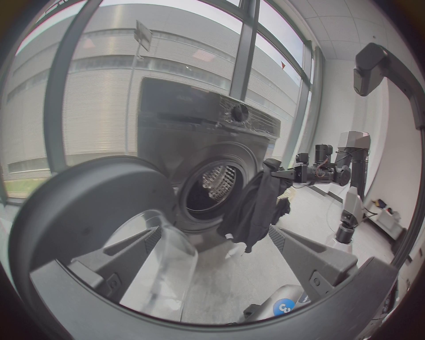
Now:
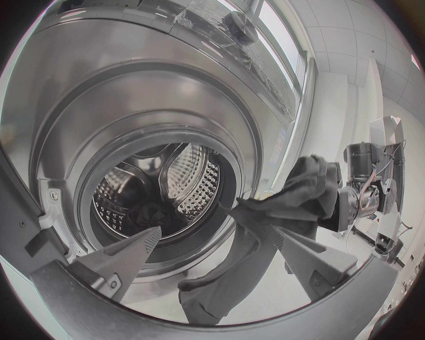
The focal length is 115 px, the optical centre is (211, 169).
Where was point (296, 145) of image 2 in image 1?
[308, 133]
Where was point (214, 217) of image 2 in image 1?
[234, 196]
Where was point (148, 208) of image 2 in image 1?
[196, 193]
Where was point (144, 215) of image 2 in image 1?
[195, 197]
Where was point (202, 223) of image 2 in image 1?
[227, 199]
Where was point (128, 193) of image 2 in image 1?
hidden
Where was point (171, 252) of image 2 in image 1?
[212, 215]
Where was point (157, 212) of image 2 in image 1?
[201, 195]
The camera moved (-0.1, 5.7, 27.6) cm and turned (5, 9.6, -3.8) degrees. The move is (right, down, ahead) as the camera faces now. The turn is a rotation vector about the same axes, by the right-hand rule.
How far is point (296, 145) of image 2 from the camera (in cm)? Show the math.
In image 1: (308, 133)
Lens distortion: too large to triangulate
Depth by eye ~ 170.2 cm
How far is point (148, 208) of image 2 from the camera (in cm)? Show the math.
In image 1: (196, 193)
Lens distortion: too large to triangulate
Depth by eye ~ 33.0 cm
